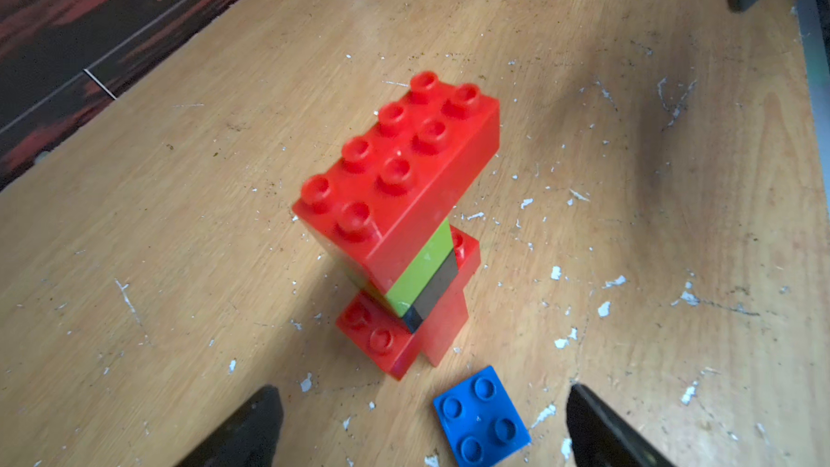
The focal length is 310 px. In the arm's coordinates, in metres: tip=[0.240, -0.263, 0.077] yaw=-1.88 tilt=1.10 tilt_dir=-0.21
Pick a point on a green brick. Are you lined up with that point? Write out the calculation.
Green brick: pixel (422, 269)
Where the gripper would land, going straight down: (439, 417)
Error right in the picture ≈ 0.005 m (measured parallel to the ground, though from here the point appears left of the landing spot)
Error up in the picture ≈ 0.032 m
Picture right, in the arm's axes = (cos(yaw), sin(yaw)) = (cos(-1.88), sin(-1.88)) = (-0.304, -0.953)
Picture up, in the arm's axes = (-sin(yaw), cos(yaw)) = (0.953, -0.304)
Move = error right × picture right + error up × picture up = 0.005 × (-0.304, -0.953) + 0.032 × (0.953, -0.304) = (0.029, -0.014) m
Goal = tip + move = (0.240, -0.263) + (0.029, -0.014) = (0.269, -0.277) m
Distance to move = √(0.029² + (-0.014)²) = 0.032 m
Lined up (within 0.02 m)? 0.032 ≥ 0.02, so no
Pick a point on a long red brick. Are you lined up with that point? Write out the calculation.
Long red brick: pixel (393, 147)
Where the gripper would land, going straight down: (439, 417)
Error right in the picture ≈ 0.004 m
Error up in the picture ≈ 0.055 m
Picture right, in the arm's axes = (cos(yaw), sin(yaw)) = (cos(-1.88), sin(-1.88)) = (-0.304, -0.953)
Picture up, in the arm's axes = (-sin(yaw), cos(yaw)) = (0.953, -0.304)
Move = error right × picture right + error up × picture up = 0.004 × (-0.304, -0.953) + 0.055 × (0.953, -0.304) = (0.051, -0.021) m
Goal = tip + move = (0.240, -0.263) + (0.051, -0.021) = (0.291, -0.284) m
Distance to move = √(0.051² + (-0.021)²) = 0.055 m
Lined up (within 0.02 m)? 0.055 ≥ 0.02, so no
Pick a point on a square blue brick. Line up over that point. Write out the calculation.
Square blue brick: pixel (480, 423)
Where the gripper would land, going straight down: (439, 417)
Error right in the picture ≈ 0.017 m
Error up in the picture ≈ -0.002 m
Picture right, in the arm's axes = (cos(yaw), sin(yaw)) = (cos(-1.88), sin(-1.88)) = (-0.304, -0.953)
Picture up, in the arm's axes = (-sin(yaw), cos(yaw)) = (0.953, -0.304)
Move = error right × picture right + error up × picture up = 0.017 × (-0.304, -0.953) + (-0.002) × (0.953, -0.304) = (-0.007, -0.016) m
Goal = tip + move = (0.240, -0.263) + (-0.007, -0.016) = (0.233, -0.279) m
Distance to move = √((-0.007)² + (-0.016)²) = 0.017 m
Lined up to begin with (within 0.02 m)? 0.017 < 0.02, so yes
